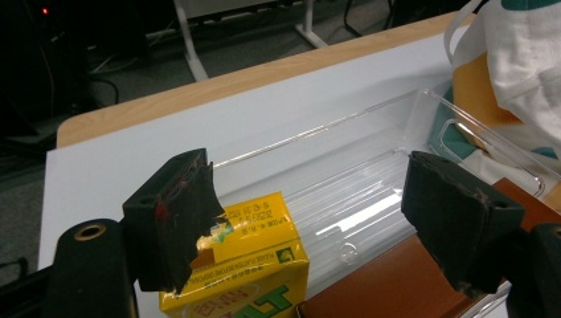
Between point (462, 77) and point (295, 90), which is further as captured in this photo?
point (295, 90)

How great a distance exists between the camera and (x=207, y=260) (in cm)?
12.3

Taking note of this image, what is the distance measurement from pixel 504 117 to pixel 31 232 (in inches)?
52.70

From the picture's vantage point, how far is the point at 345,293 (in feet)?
0.54

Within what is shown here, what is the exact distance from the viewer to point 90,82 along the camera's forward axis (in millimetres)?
1581

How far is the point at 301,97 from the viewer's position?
1.288 feet

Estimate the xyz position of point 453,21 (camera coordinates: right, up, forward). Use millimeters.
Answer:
(199, 159, 329)

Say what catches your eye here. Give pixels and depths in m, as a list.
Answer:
- yellow carton (258, 264): 0.122 m
- brown box (397, 284): 0.166 m

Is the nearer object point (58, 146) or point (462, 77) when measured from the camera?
point (462, 77)

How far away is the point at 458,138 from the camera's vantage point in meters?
0.29

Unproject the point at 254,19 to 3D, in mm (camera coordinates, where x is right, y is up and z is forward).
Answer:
(-189, 1018, 2081)

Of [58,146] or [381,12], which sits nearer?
[58,146]

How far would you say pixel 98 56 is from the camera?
1765mm

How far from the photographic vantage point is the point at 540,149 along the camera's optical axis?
0.26 m

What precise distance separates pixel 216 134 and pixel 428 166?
289 millimetres

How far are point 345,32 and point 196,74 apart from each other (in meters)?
1.04

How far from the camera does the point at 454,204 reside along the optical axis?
0.07 m

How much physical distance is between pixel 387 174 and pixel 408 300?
6.14 inches
